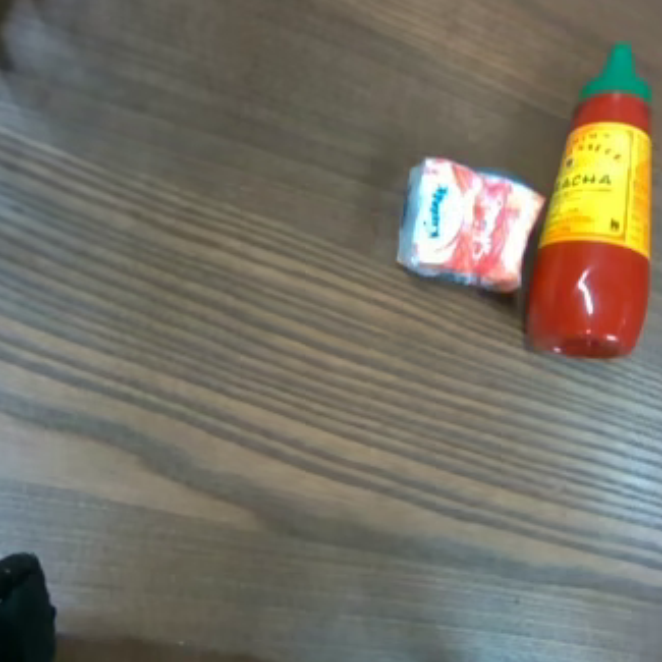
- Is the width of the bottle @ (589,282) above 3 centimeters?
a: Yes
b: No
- a
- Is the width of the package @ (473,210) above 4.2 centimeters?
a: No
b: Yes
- b
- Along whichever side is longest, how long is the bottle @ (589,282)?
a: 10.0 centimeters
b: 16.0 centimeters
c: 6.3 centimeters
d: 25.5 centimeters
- b
